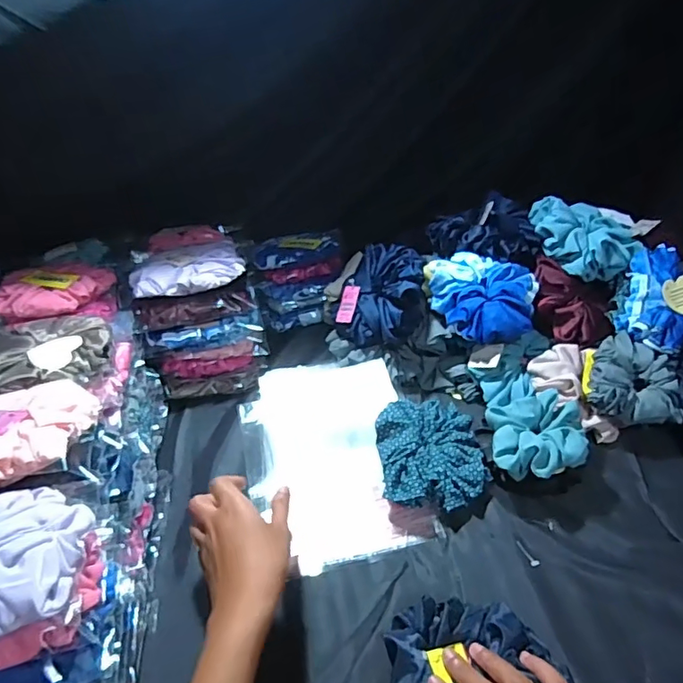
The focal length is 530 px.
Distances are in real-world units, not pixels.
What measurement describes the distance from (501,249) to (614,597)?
38.6 cm

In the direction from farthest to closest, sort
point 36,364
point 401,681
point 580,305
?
point 580,305 > point 36,364 > point 401,681

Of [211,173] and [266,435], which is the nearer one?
[266,435]

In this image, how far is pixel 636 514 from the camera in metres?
0.483

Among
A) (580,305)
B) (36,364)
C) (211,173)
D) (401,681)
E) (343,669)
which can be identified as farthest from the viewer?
(211,173)

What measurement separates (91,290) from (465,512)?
1.543 ft

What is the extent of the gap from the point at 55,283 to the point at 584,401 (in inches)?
23.16

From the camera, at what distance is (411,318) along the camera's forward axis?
613mm

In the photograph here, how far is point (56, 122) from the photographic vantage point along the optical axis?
847 millimetres

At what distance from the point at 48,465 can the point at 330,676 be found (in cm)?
26.9

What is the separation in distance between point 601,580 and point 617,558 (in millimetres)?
31

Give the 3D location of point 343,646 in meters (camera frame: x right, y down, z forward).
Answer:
(0.002, 0.251, 0.421)

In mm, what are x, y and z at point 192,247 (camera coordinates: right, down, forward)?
(-177, -111, 675)

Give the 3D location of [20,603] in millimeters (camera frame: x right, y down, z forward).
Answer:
(-187, 154, 317)

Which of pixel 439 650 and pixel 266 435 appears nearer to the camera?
pixel 439 650

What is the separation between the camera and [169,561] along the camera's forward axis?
507 millimetres

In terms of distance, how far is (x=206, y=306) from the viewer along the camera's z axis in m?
0.634

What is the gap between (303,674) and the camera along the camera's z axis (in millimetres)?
406

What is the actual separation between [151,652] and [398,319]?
396 millimetres

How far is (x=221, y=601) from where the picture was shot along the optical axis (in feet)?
1.207

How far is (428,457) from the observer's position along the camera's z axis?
0.516 meters

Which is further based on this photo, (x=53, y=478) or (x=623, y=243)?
(x=623, y=243)

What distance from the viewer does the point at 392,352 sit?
0.653 metres
